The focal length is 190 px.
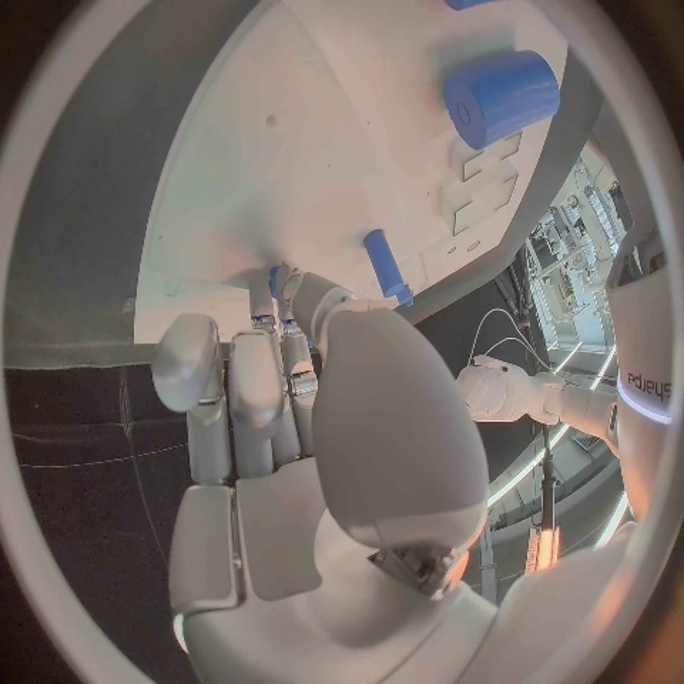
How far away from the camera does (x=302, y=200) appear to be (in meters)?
0.102

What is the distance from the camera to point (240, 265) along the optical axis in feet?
0.415

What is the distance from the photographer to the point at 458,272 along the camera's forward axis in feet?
1.117

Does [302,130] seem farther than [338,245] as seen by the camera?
No

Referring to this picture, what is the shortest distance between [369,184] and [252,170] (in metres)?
0.071

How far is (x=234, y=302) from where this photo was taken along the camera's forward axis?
0.162m

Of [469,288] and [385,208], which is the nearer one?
[385,208]

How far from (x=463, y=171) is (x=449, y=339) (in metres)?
0.719

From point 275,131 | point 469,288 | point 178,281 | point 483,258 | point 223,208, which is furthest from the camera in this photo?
point 469,288

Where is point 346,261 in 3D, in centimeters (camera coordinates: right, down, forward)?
(1.1, -6.0, 17.6)

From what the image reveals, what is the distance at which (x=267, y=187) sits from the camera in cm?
8.5

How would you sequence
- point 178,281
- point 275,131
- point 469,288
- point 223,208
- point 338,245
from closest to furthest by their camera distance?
point 275,131, point 223,208, point 178,281, point 338,245, point 469,288

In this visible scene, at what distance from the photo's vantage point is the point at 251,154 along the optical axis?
67mm

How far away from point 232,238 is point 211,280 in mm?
39

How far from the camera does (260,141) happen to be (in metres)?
0.063

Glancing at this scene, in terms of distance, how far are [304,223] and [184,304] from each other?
113 mm

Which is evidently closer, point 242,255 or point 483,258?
point 242,255

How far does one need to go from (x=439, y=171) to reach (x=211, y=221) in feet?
0.501

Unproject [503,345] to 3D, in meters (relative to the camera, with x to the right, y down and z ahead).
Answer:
(0.678, 0.014, 0.599)

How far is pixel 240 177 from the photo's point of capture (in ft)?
0.243

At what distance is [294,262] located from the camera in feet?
0.488

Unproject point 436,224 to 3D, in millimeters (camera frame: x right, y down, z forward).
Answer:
(102, -94, 164)

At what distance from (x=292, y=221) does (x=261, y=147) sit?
0.048m
